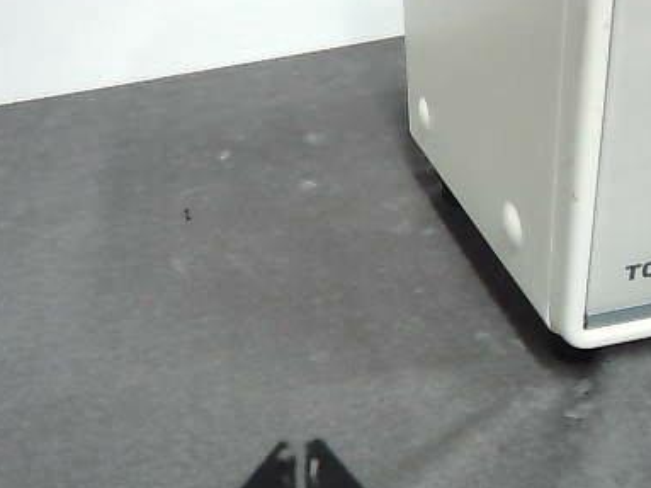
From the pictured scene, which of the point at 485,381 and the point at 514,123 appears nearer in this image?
the point at 514,123

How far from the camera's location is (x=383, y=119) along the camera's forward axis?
56.2cm

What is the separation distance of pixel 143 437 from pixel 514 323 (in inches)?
6.48

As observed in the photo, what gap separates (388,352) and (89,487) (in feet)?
0.44

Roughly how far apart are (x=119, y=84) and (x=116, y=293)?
1.179 ft

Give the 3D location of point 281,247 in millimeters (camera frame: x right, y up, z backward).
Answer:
(-24, -2, -421)

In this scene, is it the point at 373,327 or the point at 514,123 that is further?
the point at 373,327

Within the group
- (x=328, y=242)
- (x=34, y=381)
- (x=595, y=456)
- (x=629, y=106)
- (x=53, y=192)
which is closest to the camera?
(x=629, y=106)

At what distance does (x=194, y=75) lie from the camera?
2.310ft

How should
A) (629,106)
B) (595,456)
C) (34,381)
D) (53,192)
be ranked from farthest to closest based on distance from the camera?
(53,192), (34,381), (595,456), (629,106)

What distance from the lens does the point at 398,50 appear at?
69.5 cm

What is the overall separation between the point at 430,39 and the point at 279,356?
0.538ft

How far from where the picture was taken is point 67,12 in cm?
66.8

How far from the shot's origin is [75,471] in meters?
0.29

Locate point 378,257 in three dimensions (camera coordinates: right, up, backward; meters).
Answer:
(0.027, -0.007, -0.401)

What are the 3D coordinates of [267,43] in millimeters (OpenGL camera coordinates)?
(-53, 182, -710)

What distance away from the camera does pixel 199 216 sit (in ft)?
1.52

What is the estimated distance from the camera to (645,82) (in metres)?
0.23

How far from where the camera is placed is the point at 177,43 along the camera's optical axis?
69.6 centimetres

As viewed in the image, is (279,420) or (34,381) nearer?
(279,420)

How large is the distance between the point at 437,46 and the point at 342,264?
115 millimetres

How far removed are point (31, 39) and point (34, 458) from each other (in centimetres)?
47.7

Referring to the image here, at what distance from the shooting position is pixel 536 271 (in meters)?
0.29
